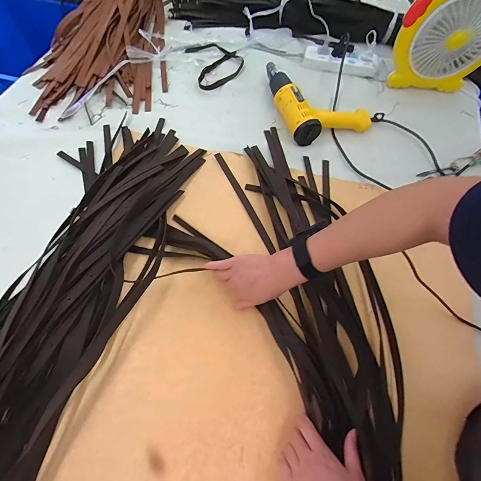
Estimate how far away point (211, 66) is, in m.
0.837
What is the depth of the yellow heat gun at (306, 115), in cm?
74.2
